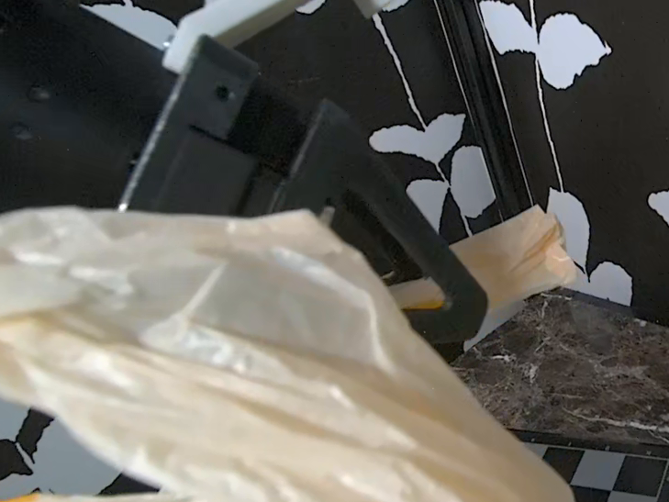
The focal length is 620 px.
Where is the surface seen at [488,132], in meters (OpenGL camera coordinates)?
(0.178, 0.127, -0.698)

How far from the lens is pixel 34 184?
17.8 cm

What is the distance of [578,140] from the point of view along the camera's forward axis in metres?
0.598

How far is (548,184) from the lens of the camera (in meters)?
0.670

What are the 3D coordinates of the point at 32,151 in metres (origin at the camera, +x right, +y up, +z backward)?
(-0.064, 0.021, -0.175)

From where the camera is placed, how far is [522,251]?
9.10 inches

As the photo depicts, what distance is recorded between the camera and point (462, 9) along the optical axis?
0.659 meters

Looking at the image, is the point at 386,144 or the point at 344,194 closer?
the point at 344,194

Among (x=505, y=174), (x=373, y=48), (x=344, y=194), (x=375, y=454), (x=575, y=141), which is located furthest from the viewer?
(x=505, y=174)

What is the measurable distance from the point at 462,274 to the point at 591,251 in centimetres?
52.5

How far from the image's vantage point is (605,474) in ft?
1.278

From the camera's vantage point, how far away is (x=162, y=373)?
87 mm

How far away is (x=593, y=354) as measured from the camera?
0.557m

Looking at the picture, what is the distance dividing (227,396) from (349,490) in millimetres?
19

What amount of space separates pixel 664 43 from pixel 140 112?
0.440 meters

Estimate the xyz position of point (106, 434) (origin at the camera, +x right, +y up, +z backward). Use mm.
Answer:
(-25, -21, -87)

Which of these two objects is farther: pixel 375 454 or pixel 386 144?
pixel 386 144

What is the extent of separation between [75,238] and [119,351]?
0.016 metres

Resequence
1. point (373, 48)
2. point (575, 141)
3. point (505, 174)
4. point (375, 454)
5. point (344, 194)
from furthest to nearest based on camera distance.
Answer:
point (505, 174)
point (373, 48)
point (575, 141)
point (344, 194)
point (375, 454)

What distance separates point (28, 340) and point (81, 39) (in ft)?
0.360

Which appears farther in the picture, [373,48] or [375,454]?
[373,48]

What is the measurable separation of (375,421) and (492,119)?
0.654m

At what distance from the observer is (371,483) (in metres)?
0.080
